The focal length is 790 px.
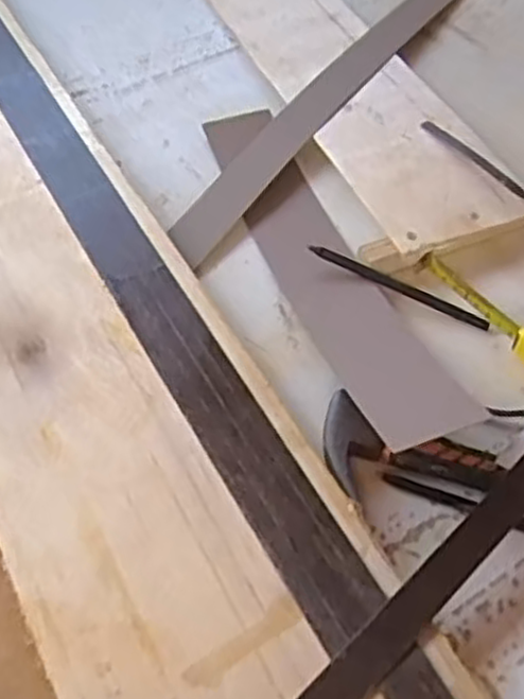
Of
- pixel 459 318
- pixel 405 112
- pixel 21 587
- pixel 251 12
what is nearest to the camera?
pixel 21 587

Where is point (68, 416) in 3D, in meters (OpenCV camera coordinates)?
(-0.118, 0.039, 0.492)

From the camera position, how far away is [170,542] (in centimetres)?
45.0

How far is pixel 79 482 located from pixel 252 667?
0.14 metres

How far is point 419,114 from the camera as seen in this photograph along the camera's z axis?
65.1 centimetres

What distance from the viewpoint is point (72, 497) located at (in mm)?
463

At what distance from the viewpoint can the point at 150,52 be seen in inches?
28.67

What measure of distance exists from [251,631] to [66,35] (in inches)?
22.91

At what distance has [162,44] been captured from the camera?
0.74m

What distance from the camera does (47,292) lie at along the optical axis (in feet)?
1.78

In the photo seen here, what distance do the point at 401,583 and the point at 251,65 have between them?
47.9 cm

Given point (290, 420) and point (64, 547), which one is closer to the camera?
point (64, 547)

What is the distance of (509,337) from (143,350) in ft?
0.81

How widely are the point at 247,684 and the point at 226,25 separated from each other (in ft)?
1.92

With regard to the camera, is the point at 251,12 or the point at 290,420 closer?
the point at 290,420

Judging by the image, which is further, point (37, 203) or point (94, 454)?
point (37, 203)

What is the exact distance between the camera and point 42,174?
606 millimetres

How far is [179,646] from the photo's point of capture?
423mm

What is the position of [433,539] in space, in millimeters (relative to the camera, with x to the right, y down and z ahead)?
(99, 108, 474)

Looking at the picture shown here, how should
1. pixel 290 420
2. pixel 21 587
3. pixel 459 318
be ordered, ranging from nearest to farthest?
pixel 21 587 → pixel 290 420 → pixel 459 318

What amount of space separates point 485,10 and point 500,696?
624 millimetres

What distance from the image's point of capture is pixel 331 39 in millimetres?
718

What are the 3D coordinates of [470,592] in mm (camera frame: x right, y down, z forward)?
(117, 134, 461)
